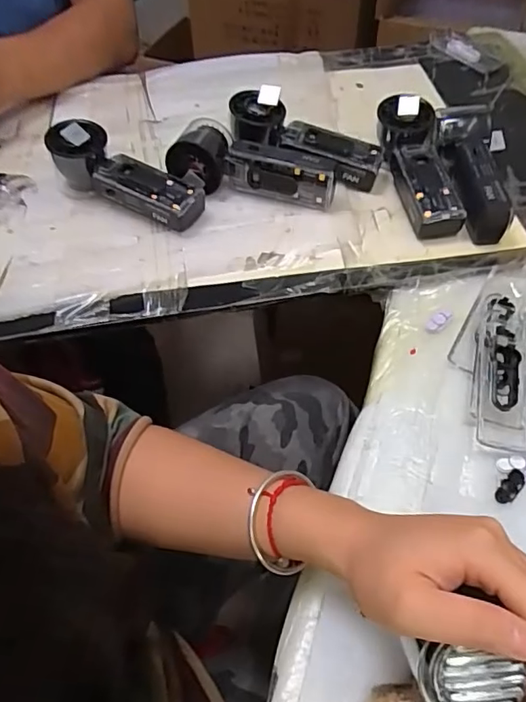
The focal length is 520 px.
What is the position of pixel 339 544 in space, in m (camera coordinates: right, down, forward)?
(0.041, 0.103, 0.275)

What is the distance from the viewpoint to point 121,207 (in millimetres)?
537

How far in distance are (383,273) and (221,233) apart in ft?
0.52

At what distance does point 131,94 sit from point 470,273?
1.655 ft

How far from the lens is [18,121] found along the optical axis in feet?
2.16

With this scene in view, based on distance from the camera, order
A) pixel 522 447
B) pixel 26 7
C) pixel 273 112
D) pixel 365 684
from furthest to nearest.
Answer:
pixel 26 7 > pixel 273 112 > pixel 522 447 > pixel 365 684

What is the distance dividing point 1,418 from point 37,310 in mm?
198

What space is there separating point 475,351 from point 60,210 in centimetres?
42.6

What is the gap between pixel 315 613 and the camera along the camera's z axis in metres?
0.32

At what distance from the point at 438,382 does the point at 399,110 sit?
30.7cm

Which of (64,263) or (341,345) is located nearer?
(64,263)

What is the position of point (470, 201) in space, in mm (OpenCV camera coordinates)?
(192, -139, 485)

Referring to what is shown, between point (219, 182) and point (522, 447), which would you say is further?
point (219, 182)

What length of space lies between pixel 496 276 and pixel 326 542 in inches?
12.35

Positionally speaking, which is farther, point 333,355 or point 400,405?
point 333,355

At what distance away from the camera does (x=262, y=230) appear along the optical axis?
51.4 cm

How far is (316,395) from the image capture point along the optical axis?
0.54 metres

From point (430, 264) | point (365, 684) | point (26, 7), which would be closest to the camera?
point (365, 684)

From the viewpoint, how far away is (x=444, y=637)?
214 millimetres

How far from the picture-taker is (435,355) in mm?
431

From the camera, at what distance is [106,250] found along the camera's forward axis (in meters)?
0.50

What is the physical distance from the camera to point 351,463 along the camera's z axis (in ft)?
1.25

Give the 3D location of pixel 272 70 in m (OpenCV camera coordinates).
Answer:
(0.013, -0.373, 0.711)
